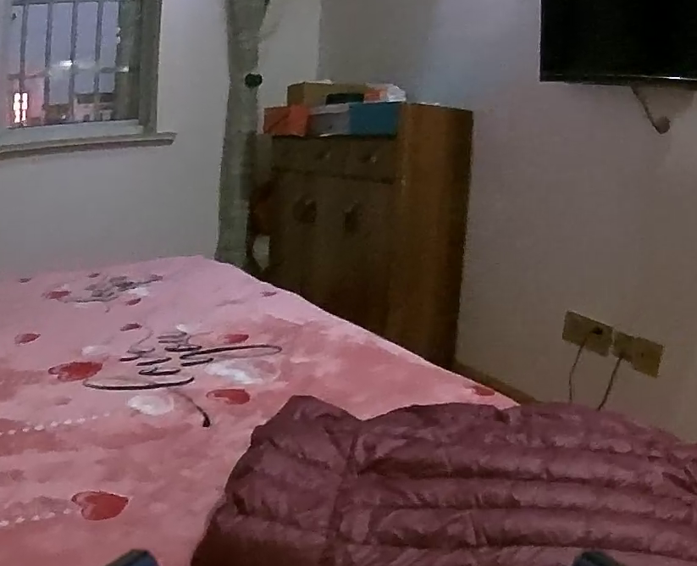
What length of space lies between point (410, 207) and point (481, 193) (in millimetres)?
237

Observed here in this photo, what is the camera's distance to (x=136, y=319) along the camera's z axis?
1.059 meters

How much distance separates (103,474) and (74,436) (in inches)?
3.87

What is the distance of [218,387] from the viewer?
0.773m

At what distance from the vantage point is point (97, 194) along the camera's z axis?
2327 mm

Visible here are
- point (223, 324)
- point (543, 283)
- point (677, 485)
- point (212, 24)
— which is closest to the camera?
point (677, 485)

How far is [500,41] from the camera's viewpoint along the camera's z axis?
1.746 m

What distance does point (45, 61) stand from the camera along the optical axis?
225.5 centimetres

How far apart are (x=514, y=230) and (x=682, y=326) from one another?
1.940ft

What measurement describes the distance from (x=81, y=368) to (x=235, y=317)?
308 millimetres

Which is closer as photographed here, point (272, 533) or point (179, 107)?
point (272, 533)

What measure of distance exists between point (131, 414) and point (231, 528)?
34.6cm

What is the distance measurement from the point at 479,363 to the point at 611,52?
1.046 meters

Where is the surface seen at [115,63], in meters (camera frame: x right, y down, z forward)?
(-0.952, -0.945, 2.391)

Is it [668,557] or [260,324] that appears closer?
[668,557]

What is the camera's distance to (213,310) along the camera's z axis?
1.119 metres

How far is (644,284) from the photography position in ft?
4.679

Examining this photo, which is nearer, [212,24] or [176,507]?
[176,507]

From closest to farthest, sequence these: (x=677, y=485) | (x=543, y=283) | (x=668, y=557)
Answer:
(x=668, y=557), (x=677, y=485), (x=543, y=283)

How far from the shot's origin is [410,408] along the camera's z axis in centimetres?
62.0

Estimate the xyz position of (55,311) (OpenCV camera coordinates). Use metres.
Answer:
(-0.567, 0.036, 1.132)

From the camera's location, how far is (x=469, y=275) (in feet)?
6.461

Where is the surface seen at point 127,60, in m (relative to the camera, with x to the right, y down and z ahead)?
(-0.909, -0.958, 2.414)
